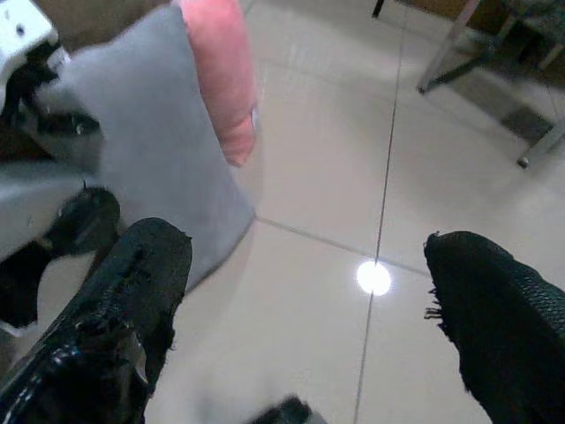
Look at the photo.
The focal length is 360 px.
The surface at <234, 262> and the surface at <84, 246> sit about 30.8 cm from each other.
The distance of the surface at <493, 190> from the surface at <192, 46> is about 78.8 cm.
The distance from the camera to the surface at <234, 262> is 69.2 cm.
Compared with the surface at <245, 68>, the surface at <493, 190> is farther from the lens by 19.8 cm.
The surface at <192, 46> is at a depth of 55.2 cm.
